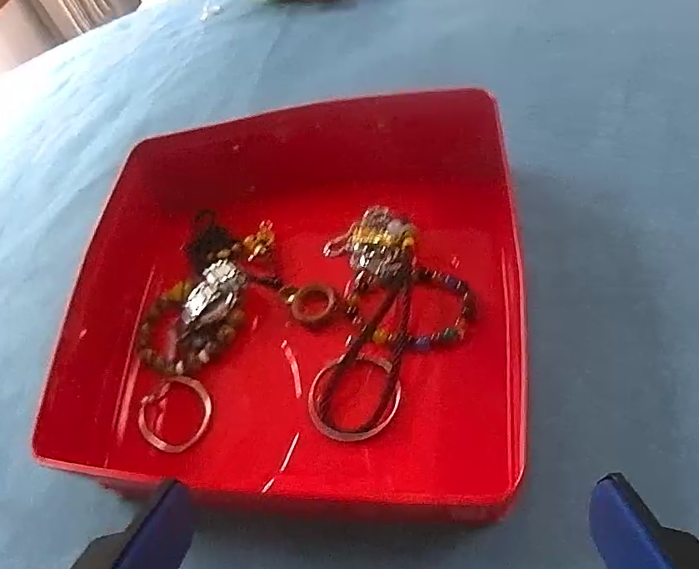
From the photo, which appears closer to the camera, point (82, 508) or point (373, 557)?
point (373, 557)

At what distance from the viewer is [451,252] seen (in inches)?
11.87

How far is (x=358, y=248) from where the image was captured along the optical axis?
0.310 metres

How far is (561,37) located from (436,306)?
0.290 m

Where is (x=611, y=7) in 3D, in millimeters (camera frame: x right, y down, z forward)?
(248, -282, 405)

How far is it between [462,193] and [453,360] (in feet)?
0.376

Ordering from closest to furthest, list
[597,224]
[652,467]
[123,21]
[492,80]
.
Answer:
[652,467]
[597,224]
[492,80]
[123,21]

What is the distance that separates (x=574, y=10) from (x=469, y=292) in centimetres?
33.7

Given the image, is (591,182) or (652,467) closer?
(652,467)

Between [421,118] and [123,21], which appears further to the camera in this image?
[123,21]

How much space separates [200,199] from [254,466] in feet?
0.662

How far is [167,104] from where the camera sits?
470 mm

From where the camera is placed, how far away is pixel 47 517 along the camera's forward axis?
0.275 meters

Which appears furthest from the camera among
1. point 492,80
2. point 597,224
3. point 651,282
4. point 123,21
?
point 123,21

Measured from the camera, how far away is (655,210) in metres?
0.282

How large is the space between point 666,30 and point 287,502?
1.634ft

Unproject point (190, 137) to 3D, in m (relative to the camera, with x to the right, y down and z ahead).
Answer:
(-0.108, -0.101, 0.326)

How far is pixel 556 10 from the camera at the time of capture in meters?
0.414

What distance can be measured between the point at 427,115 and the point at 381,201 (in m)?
0.067

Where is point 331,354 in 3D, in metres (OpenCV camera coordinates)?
(-0.010, 0.039, 0.286)

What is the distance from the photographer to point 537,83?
0.362 metres

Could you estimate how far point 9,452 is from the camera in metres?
0.309

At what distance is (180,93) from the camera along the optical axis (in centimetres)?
47.3
